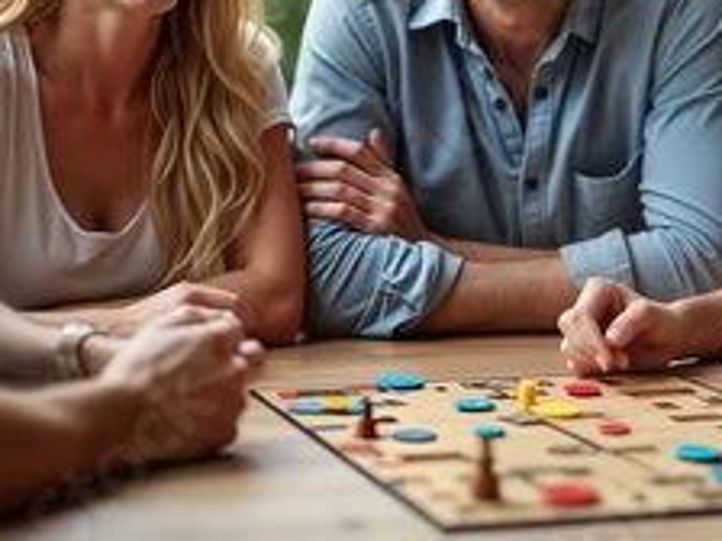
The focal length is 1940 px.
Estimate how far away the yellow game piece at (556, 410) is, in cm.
223.4
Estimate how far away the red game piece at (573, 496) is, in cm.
180.3
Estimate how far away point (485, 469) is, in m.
1.805
